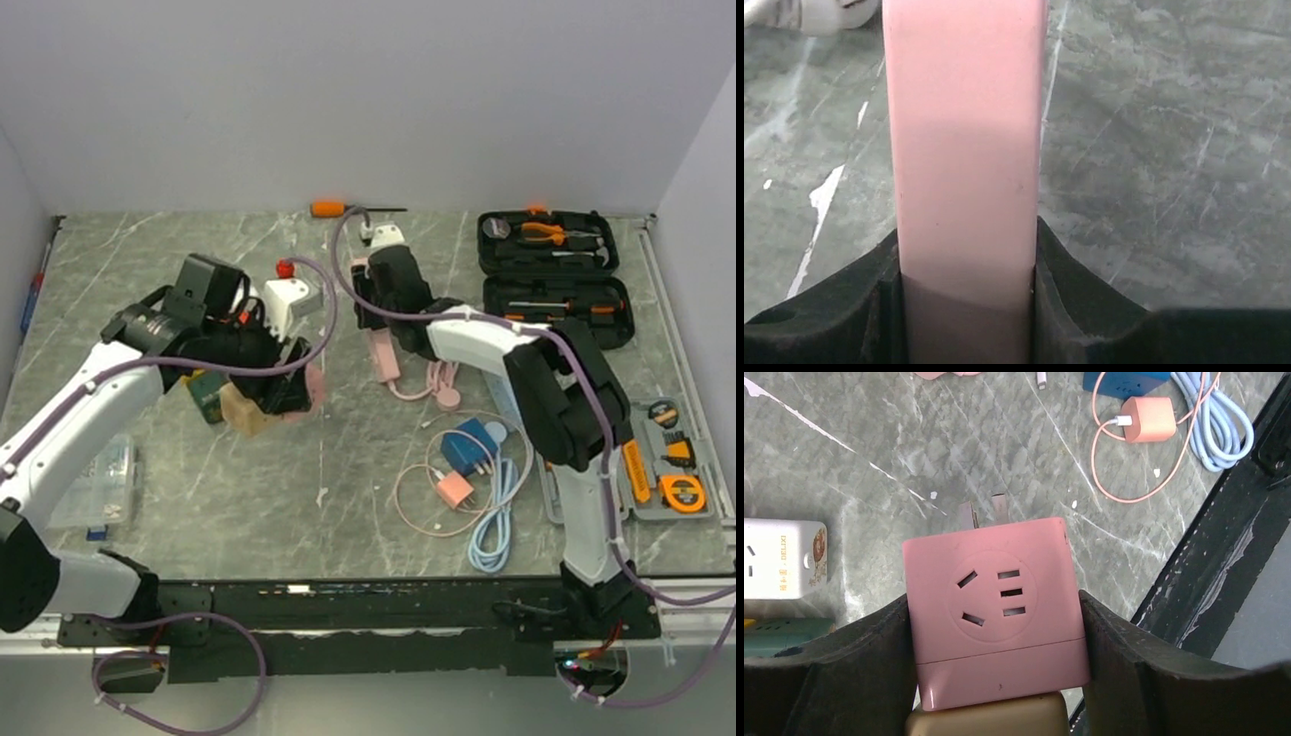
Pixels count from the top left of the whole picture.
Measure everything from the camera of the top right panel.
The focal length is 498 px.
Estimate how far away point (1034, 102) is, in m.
0.087
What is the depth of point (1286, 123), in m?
0.195
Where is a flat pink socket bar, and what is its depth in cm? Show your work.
Pixel: (964, 85)
Edge pixels: (895, 203), (1035, 203)
Apparent span = 1035 - 895 = 140 px
Physical span ≈ 2.6 cm
Depth = focal length · physical span / apparent span = 498 · 2.6 / 140 = 9.2 cm
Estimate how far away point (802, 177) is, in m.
0.213
